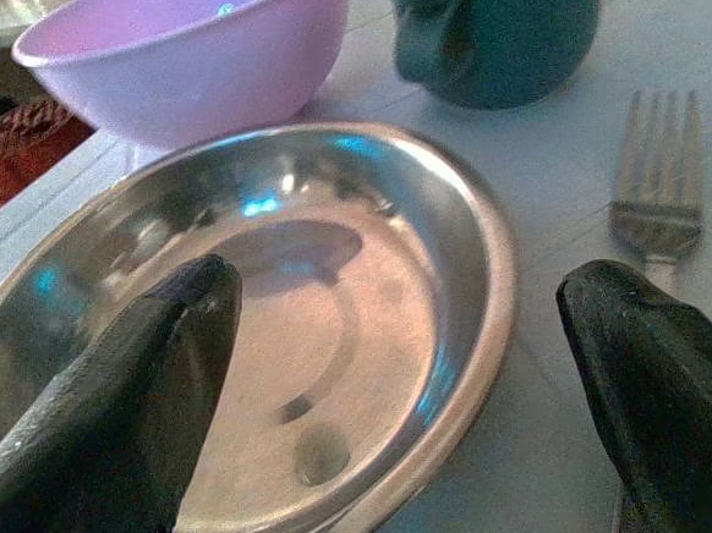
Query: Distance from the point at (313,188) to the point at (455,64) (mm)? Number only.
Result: 62
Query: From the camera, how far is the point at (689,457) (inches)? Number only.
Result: 2.4
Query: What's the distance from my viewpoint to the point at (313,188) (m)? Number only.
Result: 0.168
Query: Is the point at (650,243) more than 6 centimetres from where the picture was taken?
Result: yes
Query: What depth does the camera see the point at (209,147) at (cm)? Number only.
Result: 17.0
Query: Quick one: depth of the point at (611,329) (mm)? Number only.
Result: 78
